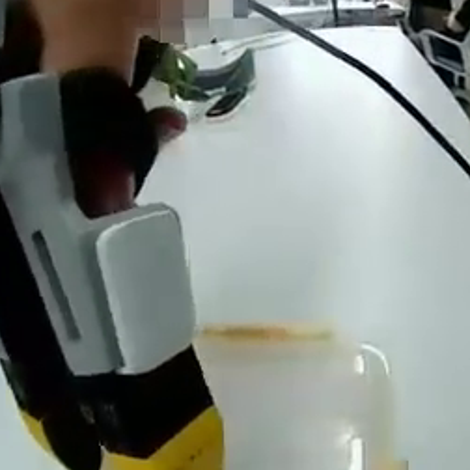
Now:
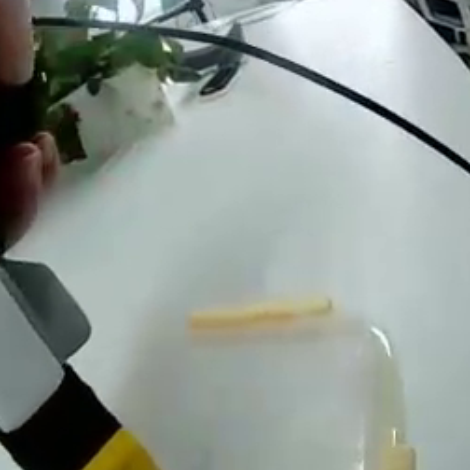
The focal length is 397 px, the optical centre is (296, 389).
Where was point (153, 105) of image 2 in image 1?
hidden
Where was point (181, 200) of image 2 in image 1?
[187, 216]
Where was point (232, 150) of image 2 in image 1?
[239, 173]
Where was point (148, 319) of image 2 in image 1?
hidden
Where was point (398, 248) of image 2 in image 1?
[395, 282]
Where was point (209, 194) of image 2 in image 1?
[216, 214]
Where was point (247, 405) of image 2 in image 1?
[247, 416]
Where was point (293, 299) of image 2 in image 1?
[295, 320]
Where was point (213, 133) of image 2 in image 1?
[221, 154]
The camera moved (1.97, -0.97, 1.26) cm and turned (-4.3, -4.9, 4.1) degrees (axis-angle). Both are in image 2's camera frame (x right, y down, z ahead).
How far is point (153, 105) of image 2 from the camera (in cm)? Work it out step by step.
Same point in image 1: hidden, so can't triangulate
Depth ≈ 44.3 cm
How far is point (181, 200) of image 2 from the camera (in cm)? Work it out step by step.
Same point in image 1: (187, 216)
Lens distortion: too large to triangulate
Depth ≈ 34.6 cm
